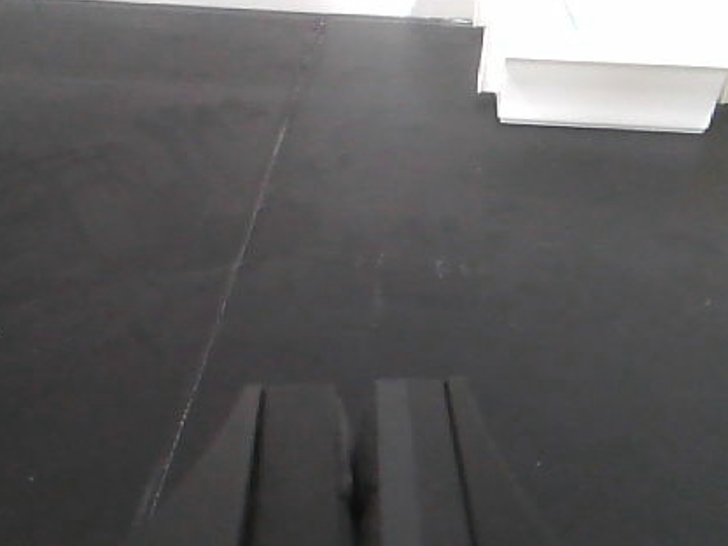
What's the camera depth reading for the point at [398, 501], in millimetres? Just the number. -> 89
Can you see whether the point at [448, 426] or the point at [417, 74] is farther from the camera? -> point at [417, 74]
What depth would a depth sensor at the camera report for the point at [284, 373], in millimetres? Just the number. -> 350
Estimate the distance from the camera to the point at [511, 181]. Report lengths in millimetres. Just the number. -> 488
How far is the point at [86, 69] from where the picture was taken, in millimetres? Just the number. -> 601
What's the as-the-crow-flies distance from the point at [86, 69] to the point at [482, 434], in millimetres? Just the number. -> 567
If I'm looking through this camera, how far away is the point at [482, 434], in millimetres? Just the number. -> 100
